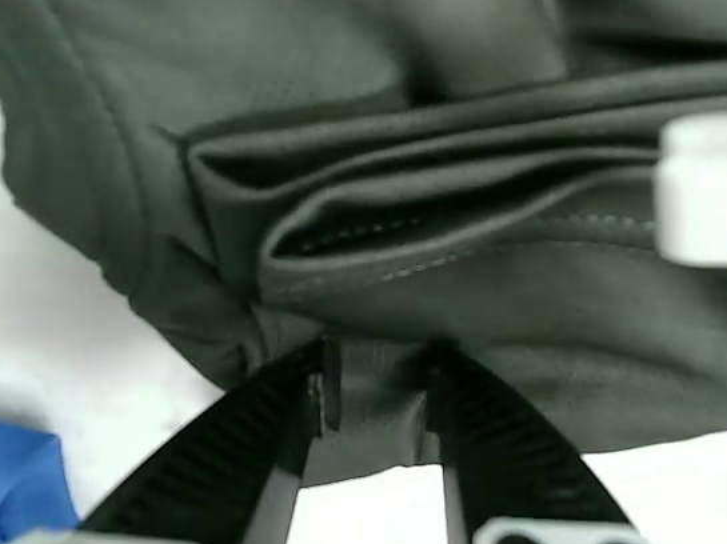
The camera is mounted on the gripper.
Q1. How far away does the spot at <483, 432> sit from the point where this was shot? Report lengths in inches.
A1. 4.0 in

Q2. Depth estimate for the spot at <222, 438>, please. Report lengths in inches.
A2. 3.9 in

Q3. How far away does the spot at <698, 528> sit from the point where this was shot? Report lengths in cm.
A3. 16.5 cm

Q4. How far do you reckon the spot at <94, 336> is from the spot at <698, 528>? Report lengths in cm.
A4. 16.6 cm

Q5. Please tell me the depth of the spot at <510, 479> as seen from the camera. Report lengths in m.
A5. 0.090 m

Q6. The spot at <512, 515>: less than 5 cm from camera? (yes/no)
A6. No

